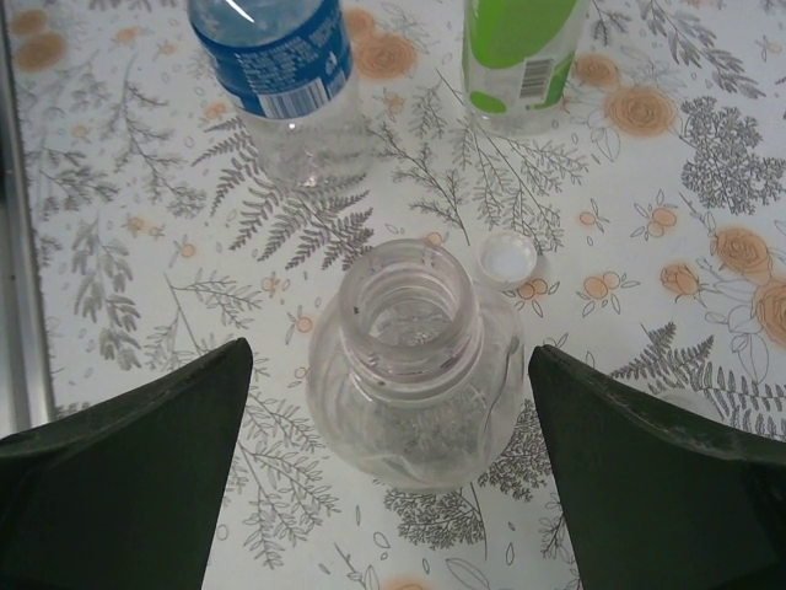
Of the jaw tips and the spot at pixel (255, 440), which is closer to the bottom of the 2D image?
the spot at pixel (255, 440)
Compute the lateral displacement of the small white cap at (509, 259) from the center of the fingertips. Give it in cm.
right 6.4 cm
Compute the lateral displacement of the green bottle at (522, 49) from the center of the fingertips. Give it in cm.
right 6.4 cm
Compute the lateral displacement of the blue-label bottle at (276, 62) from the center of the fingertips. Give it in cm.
left 4.8 cm
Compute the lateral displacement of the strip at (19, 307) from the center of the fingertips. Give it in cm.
left 22.1 cm
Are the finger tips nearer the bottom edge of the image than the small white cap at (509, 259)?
yes
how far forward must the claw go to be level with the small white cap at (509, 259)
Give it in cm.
10.4 cm
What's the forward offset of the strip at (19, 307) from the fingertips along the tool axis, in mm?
93 mm
